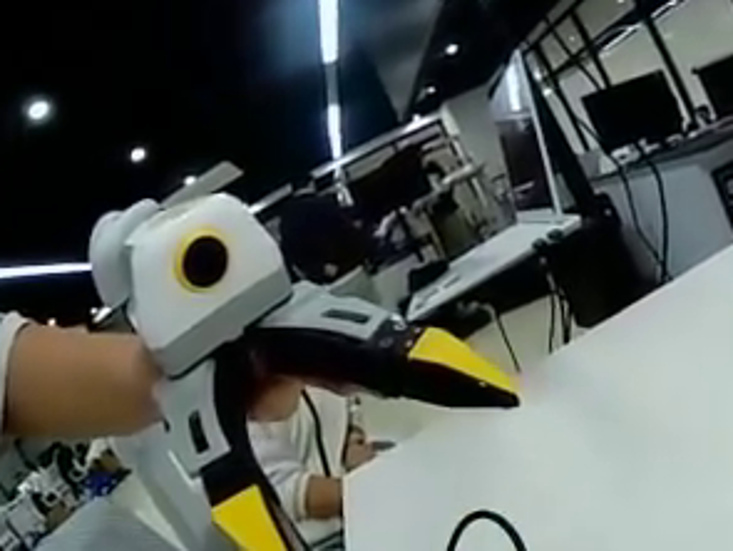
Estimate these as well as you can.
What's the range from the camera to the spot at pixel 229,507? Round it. I'd estimate 0.2 m.
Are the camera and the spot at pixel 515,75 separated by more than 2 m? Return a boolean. false
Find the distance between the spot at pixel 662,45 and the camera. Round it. Somewhere near 3.5 m.
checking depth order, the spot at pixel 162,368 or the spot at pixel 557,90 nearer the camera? That would be the spot at pixel 162,368.
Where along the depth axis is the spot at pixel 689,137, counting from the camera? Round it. It's roughly 2.2 m from the lens.
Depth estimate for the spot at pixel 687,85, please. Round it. Roughly 3.4 m.
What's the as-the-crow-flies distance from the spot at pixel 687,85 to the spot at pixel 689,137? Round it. Around 1.8 m.
